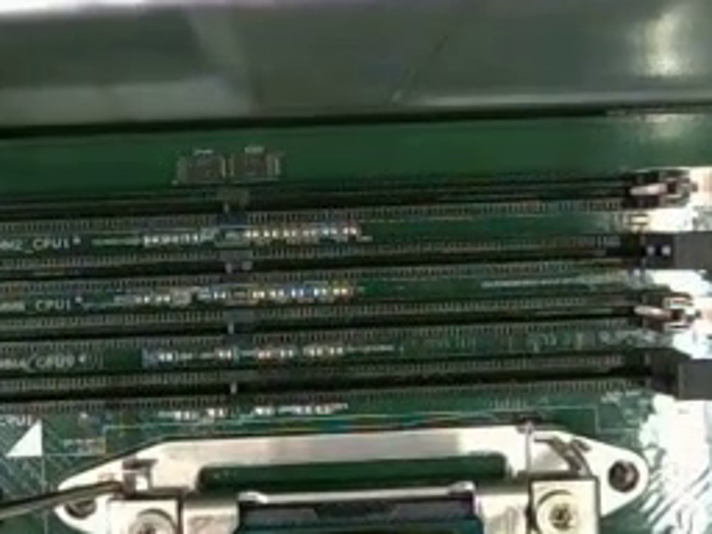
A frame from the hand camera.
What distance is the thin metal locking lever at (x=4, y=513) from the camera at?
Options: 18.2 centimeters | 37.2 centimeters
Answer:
18.2 centimeters
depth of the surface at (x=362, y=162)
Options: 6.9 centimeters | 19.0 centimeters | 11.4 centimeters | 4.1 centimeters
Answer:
19.0 centimeters
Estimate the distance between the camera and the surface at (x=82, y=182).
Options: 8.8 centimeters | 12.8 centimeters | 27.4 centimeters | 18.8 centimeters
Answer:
18.8 centimeters
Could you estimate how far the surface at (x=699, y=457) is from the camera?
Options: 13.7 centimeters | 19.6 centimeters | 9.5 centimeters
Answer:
19.6 centimeters
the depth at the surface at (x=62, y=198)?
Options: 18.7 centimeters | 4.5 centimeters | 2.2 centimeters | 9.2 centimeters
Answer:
18.7 centimeters
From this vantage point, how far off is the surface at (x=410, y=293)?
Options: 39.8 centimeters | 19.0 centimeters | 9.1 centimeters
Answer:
19.0 centimeters
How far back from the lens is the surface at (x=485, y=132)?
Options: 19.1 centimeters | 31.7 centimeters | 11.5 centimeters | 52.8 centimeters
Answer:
19.1 centimeters
